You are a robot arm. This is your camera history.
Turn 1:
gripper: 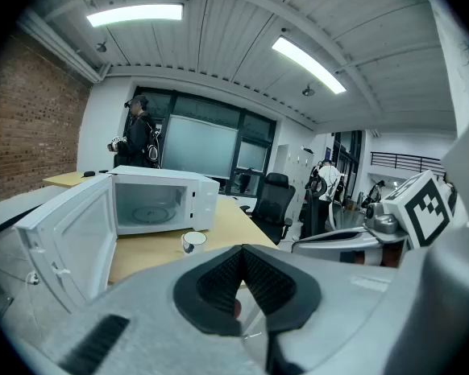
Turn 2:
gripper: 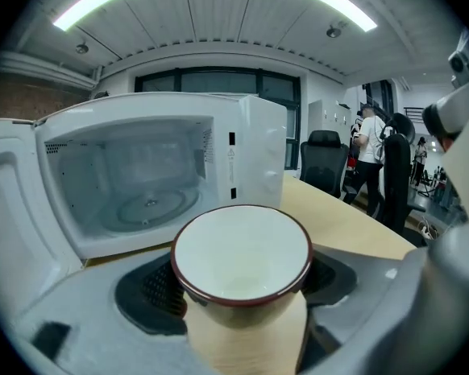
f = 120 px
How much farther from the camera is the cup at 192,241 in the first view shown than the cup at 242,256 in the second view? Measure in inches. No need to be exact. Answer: 11 inches
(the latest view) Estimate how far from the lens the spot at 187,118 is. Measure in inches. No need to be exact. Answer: Approximately 7 inches
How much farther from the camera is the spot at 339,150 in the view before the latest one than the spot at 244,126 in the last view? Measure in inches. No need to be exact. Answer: 115 inches
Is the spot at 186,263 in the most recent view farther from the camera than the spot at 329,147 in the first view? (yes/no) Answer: No
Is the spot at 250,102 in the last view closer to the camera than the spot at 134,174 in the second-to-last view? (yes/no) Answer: Yes
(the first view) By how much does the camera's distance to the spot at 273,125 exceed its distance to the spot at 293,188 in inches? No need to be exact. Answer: Approximately 43 inches
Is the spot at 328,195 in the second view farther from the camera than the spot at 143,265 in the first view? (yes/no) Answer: Yes
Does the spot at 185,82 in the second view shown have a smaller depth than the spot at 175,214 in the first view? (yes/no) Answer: No
